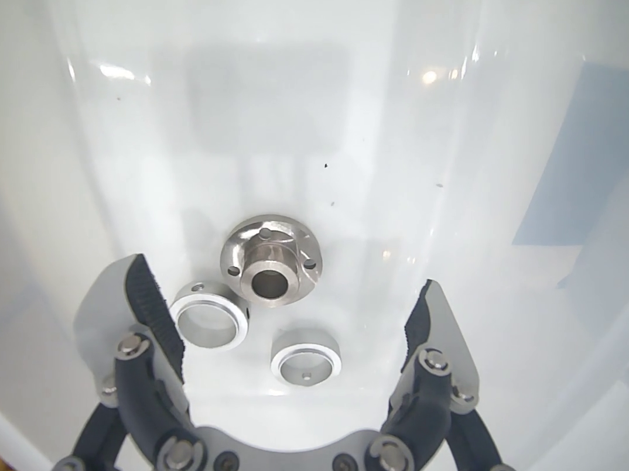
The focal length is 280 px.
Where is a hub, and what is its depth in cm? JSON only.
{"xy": [271, 262], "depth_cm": 13.3}
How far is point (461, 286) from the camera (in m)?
0.171
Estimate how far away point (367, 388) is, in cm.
22.7
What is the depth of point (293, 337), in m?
0.186
